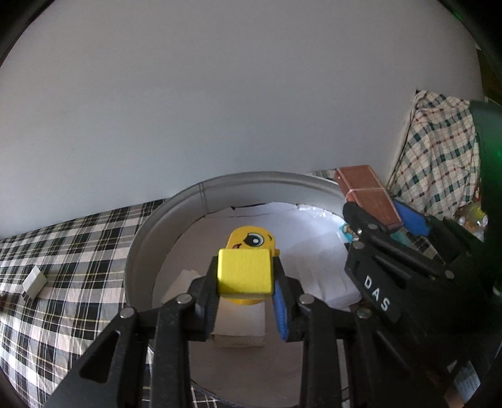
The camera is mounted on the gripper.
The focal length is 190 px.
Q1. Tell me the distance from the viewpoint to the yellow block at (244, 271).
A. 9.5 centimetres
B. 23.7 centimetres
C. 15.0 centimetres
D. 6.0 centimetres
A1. A

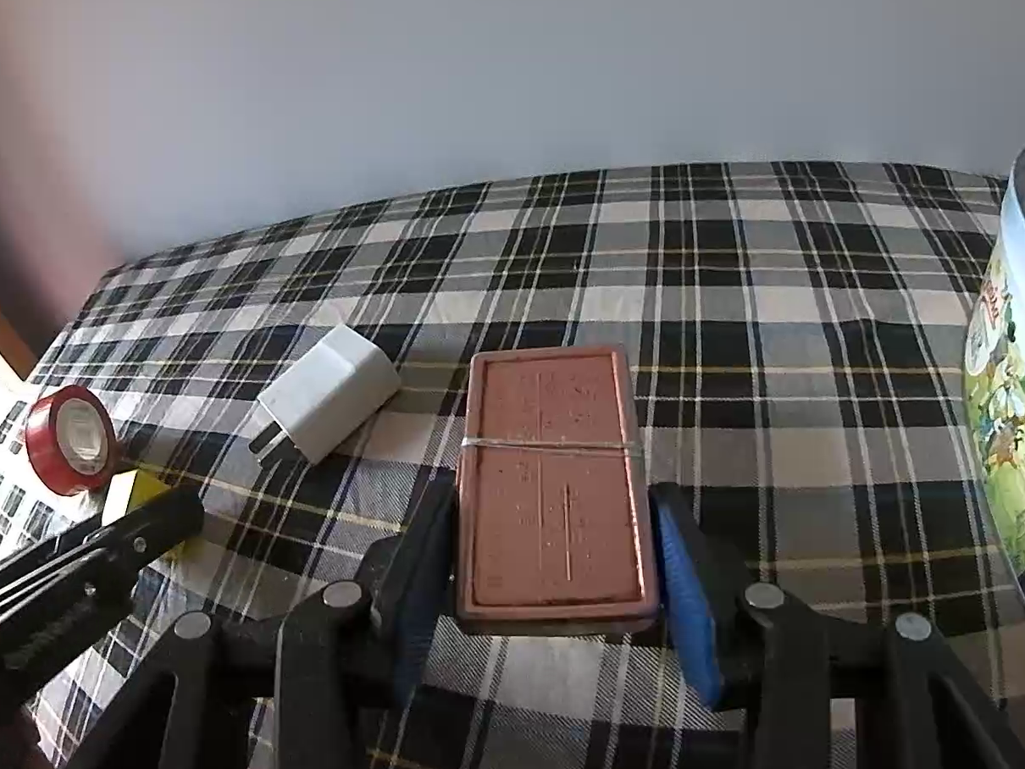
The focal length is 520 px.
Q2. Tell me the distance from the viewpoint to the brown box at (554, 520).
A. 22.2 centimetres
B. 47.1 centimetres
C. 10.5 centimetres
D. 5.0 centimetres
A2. C

